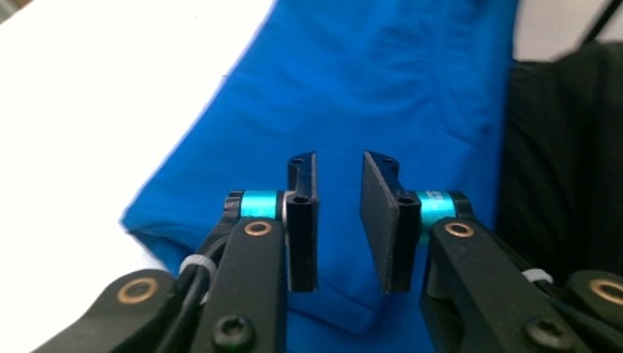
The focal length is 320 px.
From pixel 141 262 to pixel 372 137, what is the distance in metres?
0.139

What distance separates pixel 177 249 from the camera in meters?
0.164

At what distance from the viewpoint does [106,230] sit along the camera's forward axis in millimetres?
173

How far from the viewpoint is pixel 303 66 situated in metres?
0.218

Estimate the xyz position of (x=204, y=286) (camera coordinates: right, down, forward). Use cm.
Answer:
(-2.1, 2.2, 6.3)

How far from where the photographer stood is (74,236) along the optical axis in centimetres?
17.6

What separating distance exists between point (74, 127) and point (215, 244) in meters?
0.225

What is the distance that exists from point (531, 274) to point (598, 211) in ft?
0.871

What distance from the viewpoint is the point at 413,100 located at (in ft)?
0.657

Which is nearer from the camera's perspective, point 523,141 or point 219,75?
point 219,75

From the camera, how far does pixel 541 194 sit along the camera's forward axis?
0.925 ft

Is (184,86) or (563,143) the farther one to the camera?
(563,143)

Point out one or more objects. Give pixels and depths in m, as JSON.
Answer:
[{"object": "white mat", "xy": [90, 111], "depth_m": 0.239}]

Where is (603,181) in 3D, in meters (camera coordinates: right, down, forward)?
(0.232, 0.004, 0.252)

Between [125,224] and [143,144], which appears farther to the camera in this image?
[143,144]

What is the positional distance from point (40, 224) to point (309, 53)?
7.80 inches

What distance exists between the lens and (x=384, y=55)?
21.6 cm

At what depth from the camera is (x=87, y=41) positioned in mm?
302
